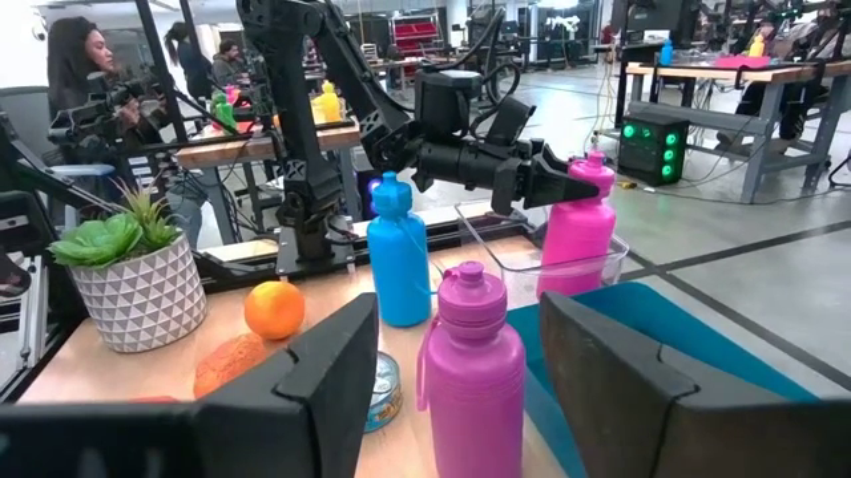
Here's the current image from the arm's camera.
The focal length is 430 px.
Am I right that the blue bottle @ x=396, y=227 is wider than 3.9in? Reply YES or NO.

NO.

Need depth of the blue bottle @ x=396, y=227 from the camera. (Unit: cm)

50.5cm.

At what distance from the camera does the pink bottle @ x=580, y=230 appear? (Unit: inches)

19.0in.

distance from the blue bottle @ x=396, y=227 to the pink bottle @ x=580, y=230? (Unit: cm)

20.8cm.

